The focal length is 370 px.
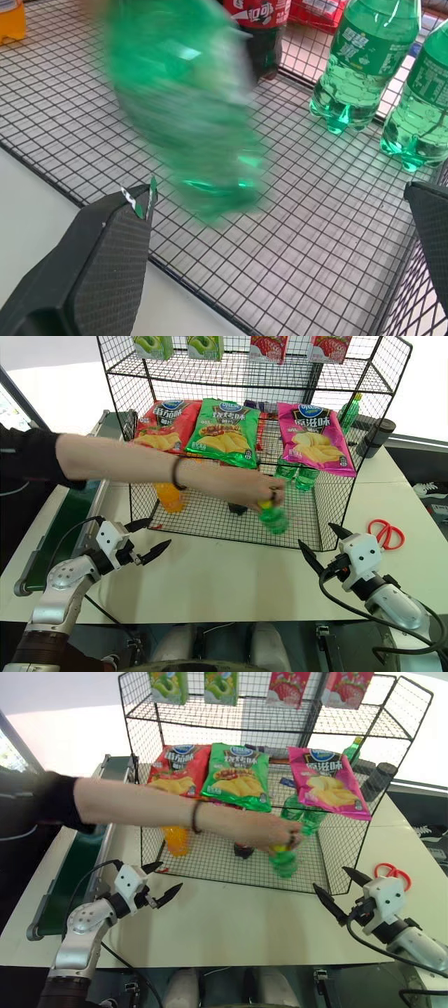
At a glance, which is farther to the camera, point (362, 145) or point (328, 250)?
point (362, 145)

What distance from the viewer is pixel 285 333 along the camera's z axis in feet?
0.688

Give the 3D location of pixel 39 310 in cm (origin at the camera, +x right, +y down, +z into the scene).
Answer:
(-2.9, 2.2, 5.8)

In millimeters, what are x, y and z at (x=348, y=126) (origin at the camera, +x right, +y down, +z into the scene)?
(120, -41, 347)

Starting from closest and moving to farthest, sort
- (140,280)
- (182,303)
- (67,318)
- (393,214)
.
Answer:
(67,318), (140,280), (182,303), (393,214)

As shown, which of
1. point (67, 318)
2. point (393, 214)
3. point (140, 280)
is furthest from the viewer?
point (393, 214)

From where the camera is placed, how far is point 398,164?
33.1 cm

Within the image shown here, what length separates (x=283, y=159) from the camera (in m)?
0.323

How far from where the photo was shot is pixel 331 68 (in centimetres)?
32.3

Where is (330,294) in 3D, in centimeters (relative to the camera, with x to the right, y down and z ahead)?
(6.9, 8.3, 23.2)

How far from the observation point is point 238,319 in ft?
0.680

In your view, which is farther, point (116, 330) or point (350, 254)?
point (350, 254)

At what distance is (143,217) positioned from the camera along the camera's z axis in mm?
95

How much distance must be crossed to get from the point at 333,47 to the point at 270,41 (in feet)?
0.218

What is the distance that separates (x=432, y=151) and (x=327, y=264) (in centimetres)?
14.4

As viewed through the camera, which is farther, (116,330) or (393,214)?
(393,214)

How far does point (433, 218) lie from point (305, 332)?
0.152 m

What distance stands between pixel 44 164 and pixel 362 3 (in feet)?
0.888

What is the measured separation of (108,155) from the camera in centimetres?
29.1

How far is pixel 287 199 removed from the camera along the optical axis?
29.1 cm

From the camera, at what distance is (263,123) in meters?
0.357

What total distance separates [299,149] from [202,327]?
0.607ft

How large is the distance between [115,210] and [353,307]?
19.5 centimetres
